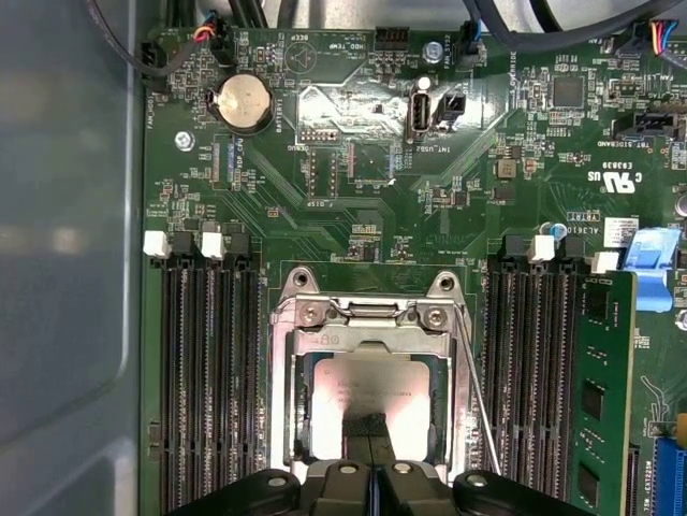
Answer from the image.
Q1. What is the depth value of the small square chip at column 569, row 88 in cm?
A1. 16.0

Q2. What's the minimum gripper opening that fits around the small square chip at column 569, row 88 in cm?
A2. 1.1

